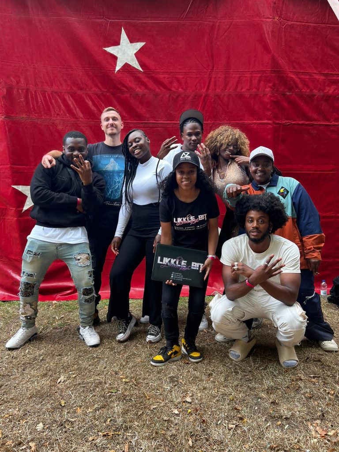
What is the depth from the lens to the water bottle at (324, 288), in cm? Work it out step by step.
Edge pixels: (323, 279), (323, 296)
Physical size parallel to the image plane ≈ 24.0 cm
Size in the image = 296 − 279 = 17 px
Focal length ≈ 330 px
Depth = focal length × physical size ÷ size in the image = 330 × 24.0 ÷ 17 = 465.9 cm
